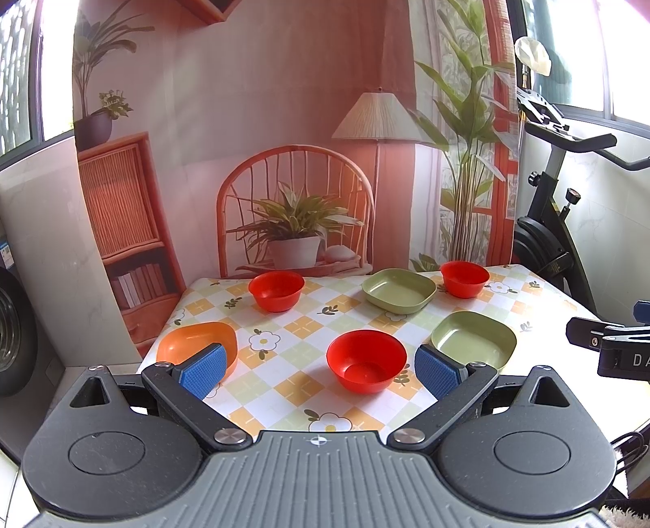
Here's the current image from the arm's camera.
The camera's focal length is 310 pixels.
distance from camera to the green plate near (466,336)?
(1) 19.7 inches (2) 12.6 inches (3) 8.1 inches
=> (1) 19.7 inches
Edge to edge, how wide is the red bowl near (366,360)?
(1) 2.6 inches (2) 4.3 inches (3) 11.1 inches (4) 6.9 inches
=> (2) 4.3 inches
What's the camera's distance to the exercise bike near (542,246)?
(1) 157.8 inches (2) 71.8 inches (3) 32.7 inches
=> (3) 32.7 inches
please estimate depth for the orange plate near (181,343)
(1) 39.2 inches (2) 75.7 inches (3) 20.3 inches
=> (3) 20.3 inches
